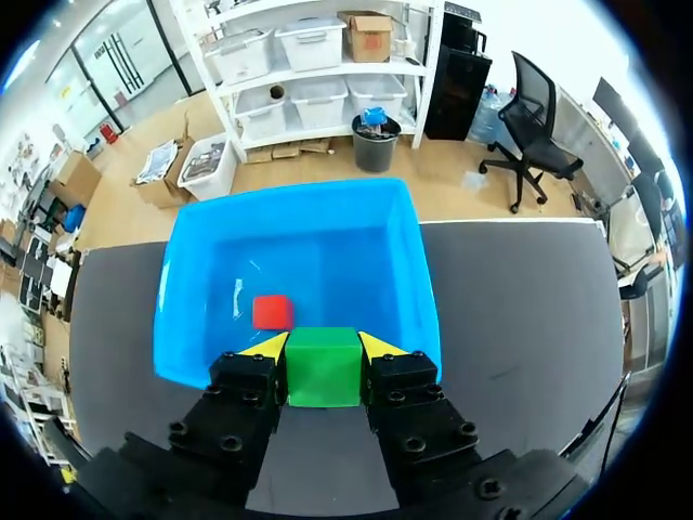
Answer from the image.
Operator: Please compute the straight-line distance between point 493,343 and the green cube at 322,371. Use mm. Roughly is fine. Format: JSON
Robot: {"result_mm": 198}
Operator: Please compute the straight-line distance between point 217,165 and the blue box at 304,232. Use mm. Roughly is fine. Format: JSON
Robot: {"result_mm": 1245}
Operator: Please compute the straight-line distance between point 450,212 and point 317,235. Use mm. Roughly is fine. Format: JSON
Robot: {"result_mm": 1079}
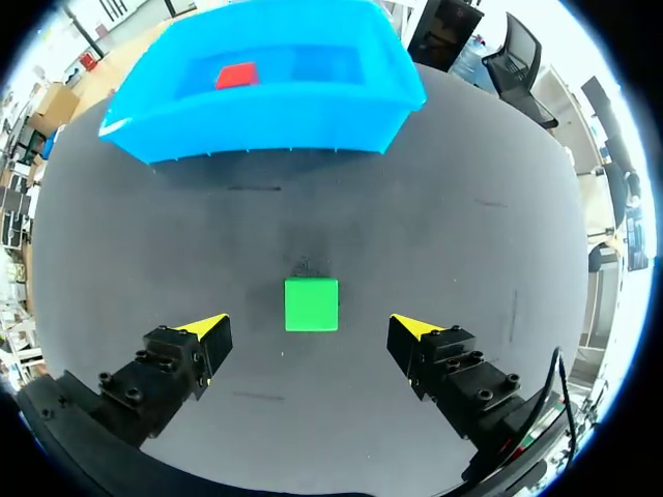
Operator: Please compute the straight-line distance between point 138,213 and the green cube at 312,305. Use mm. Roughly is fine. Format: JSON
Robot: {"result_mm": 170}
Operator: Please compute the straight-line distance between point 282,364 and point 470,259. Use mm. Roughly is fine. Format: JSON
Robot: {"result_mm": 170}
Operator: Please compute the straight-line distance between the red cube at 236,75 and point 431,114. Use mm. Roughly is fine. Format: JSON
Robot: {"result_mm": 181}
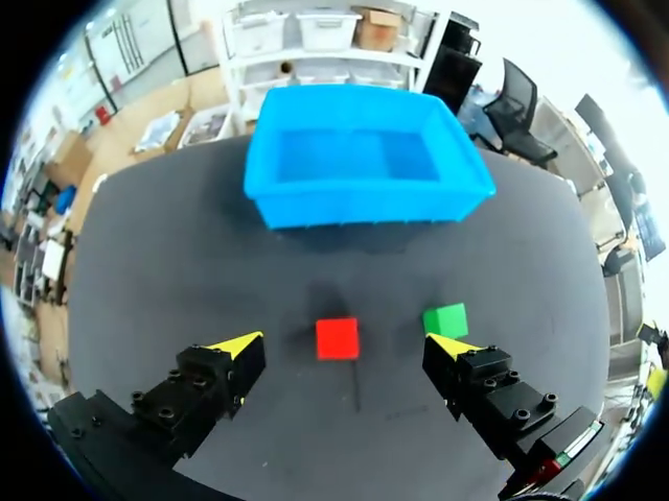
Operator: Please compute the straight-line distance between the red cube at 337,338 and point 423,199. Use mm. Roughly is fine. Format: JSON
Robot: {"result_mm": 141}
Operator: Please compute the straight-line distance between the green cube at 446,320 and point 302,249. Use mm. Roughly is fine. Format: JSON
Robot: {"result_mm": 148}
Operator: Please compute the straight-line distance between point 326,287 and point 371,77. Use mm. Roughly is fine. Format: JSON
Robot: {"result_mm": 1373}
